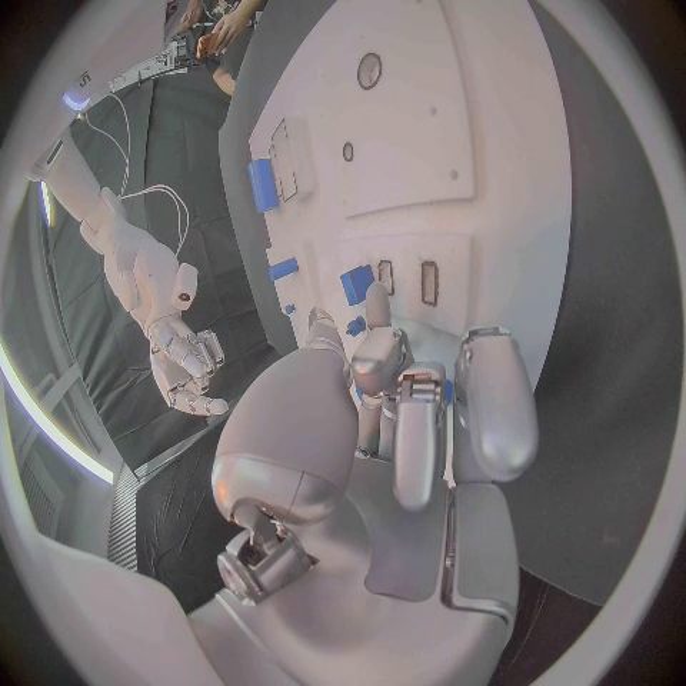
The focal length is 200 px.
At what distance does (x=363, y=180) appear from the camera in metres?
0.125

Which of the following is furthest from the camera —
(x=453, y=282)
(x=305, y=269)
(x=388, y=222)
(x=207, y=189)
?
(x=207, y=189)

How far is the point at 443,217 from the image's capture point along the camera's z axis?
0.323 feet

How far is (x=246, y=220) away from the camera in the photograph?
0.426 metres

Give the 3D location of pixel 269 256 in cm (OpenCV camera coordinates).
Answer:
(-13.9, -12.8, 32.6)

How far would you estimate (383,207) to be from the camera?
122mm

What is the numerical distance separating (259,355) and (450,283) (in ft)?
4.017

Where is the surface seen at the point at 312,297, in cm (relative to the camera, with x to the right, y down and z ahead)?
(-4.3, -4.7, 24.5)

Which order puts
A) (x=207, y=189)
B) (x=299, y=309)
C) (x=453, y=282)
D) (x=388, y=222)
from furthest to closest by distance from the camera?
(x=207, y=189)
(x=299, y=309)
(x=388, y=222)
(x=453, y=282)

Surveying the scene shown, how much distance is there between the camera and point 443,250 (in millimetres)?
100

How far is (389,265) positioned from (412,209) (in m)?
0.036

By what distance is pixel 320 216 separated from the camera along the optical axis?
0.622 feet

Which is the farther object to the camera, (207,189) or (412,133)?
(207,189)

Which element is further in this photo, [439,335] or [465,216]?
[439,335]

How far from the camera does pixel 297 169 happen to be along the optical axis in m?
0.163

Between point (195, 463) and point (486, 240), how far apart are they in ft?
4.391

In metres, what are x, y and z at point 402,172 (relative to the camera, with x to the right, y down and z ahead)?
(0.035, -0.085, 0.100)

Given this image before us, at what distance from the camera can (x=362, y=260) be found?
159 millimetres

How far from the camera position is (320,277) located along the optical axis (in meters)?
0.232

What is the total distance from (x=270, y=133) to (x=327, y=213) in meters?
0.152

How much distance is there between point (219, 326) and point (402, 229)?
3.766 ft

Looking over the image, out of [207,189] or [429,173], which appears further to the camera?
[207,189]

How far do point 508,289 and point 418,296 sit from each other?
58mm
